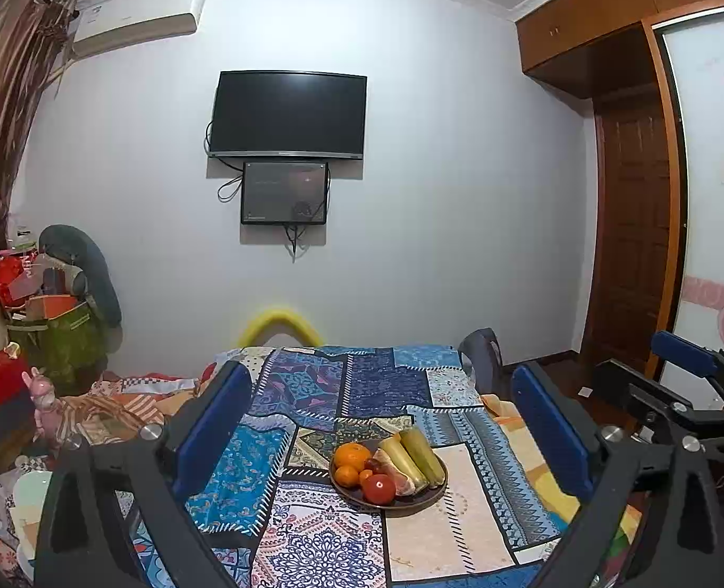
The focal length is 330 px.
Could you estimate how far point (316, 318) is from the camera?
161.6 centimetres

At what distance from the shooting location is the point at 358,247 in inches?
62.37

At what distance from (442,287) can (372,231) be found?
1.636ft

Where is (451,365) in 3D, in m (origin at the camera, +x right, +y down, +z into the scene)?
(0.241, 0.196, 0.842)

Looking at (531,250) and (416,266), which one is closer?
(416,266)

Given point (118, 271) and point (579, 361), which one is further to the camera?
point (579, 361)

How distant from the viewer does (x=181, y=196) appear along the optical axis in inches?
52.53

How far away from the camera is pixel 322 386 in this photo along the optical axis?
762 mm

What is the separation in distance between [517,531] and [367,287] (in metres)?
1.37

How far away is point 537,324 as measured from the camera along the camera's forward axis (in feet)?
6.51

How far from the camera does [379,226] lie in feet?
5.19

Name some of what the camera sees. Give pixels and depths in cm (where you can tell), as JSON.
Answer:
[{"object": "dark plate", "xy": [408, 504], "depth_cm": 40.4}, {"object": "TV", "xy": [288, 114], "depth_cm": 129.0}, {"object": "wooden door", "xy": [634, 227], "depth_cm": 152.0}, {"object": "patchwork quilt", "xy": [324, 554]}, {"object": "red round fruit", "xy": [379, 488], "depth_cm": 40.2}]

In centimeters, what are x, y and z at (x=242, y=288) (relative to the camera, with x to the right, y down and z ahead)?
(-58.2, -1.9, 149.9)

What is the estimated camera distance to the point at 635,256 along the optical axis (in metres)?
1.53

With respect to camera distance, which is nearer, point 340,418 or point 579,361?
point 340,418

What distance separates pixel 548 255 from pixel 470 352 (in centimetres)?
88.0

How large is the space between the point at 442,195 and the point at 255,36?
1.34 m

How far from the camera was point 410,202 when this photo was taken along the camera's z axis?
1.59 meters
